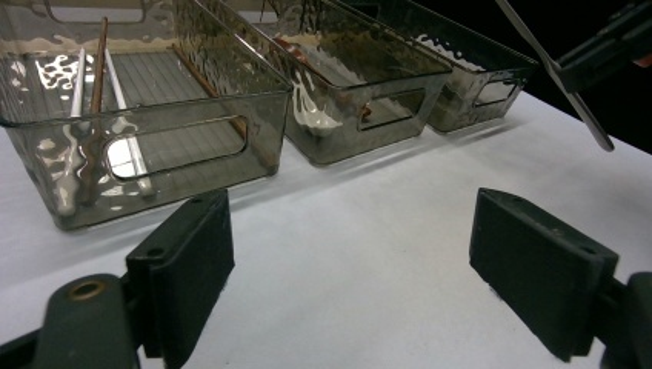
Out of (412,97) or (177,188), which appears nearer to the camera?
(177,188)

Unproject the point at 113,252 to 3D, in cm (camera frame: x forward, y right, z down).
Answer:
(19.3, -12.4, 4.0)

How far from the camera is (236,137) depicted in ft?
0.978

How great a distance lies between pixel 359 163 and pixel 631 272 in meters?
0.242

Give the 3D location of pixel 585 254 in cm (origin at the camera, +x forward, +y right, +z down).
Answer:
(6.5, 5.1, 1.4)

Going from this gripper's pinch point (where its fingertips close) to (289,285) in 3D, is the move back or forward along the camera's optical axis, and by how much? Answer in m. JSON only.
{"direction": "forward", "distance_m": 0.088}

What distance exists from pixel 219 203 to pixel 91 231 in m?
0.159

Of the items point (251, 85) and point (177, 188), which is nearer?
point (177, 188)

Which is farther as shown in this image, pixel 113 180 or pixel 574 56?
pixel 574 56

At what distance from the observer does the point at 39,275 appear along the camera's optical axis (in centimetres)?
17.4

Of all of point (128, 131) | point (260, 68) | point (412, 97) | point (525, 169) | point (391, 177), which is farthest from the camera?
point (525, 169)

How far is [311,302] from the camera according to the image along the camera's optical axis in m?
0.196

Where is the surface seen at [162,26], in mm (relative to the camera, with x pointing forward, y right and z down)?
(386, -191, -184)

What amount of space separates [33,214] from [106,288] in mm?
197

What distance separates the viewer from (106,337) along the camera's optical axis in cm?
4.9

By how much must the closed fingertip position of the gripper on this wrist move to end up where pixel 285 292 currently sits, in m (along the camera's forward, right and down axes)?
(0.084, -0.034, 0.056)

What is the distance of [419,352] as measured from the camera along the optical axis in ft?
0.612

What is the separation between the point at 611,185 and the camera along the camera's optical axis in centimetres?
37.8

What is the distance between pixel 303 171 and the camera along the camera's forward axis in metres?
0.285

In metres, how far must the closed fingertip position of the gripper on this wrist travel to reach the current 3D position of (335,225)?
0.134

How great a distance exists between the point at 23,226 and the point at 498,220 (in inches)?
9.70

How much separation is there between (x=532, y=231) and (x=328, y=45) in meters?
0.460

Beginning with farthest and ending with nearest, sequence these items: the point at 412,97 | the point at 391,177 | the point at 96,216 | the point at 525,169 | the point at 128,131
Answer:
the point at 525,169 → the point at 412,97 → the point at 391,177 → the point at 96,216 → the point at 128,131

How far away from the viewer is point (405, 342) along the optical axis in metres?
0.189

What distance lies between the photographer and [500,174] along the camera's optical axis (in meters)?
0.347

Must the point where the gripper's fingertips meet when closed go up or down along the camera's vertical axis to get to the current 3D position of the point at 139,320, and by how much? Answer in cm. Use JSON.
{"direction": "down", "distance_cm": 1.9}

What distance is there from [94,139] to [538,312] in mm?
199
